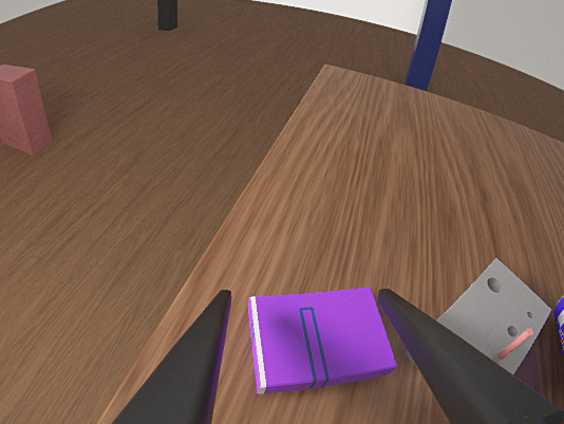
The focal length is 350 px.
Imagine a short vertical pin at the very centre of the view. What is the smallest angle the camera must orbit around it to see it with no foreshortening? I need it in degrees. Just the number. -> 44
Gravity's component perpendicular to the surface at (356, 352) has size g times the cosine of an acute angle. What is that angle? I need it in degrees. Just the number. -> 0
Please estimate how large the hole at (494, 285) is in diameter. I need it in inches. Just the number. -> 0.4
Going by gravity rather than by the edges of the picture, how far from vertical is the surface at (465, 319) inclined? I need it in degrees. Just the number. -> 90
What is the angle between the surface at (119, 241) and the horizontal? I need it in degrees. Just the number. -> 0
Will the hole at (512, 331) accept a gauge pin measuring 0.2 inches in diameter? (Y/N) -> Y
